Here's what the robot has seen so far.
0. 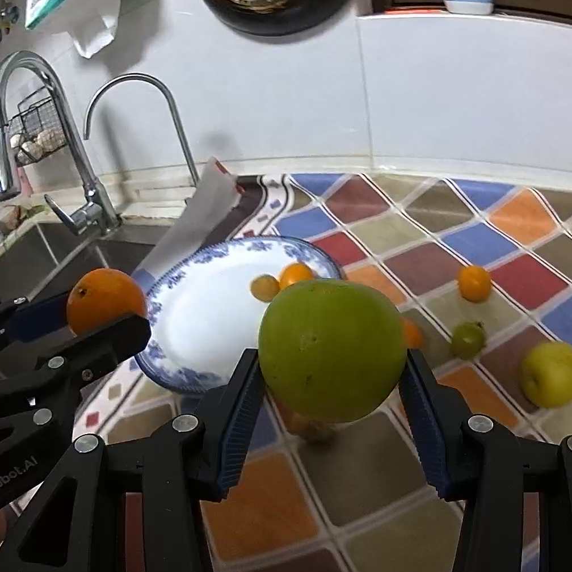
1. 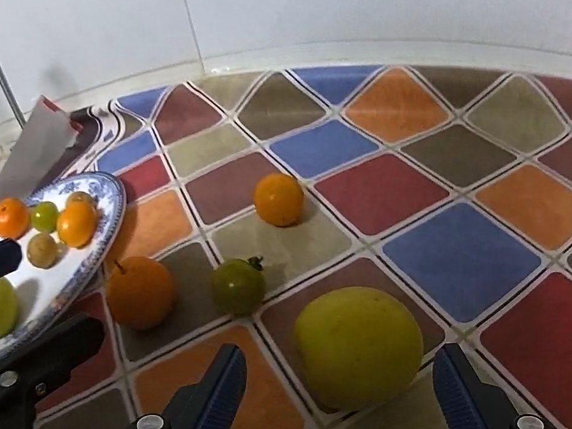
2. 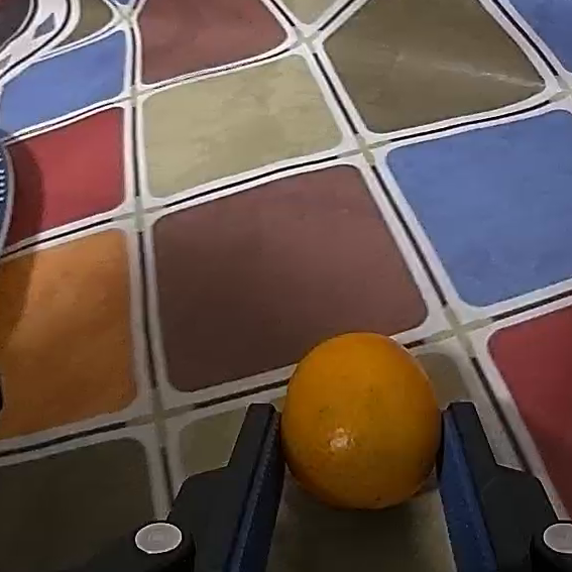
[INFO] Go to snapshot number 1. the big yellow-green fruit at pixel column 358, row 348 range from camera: 0.125 m
